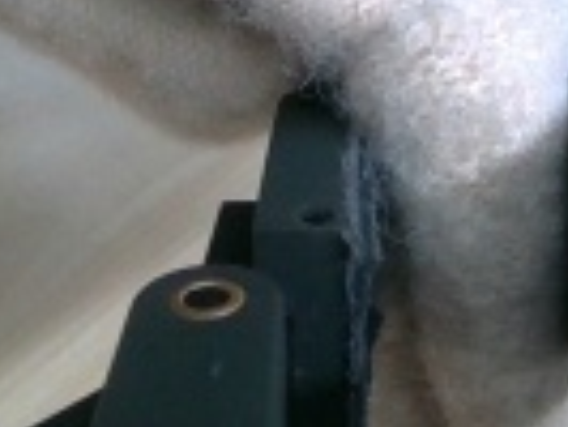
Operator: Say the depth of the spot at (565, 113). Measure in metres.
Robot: 0.089
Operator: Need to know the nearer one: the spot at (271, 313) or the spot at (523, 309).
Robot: spot at (271, 313)
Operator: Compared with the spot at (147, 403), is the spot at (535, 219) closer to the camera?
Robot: No.
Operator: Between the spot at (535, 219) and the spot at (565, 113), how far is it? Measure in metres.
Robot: 0.011
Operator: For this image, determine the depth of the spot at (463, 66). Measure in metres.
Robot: 0.084
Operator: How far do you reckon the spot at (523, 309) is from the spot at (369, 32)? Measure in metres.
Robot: 0.031
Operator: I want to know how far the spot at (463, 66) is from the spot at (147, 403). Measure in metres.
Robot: 0.043
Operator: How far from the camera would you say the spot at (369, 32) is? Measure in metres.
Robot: 0.084
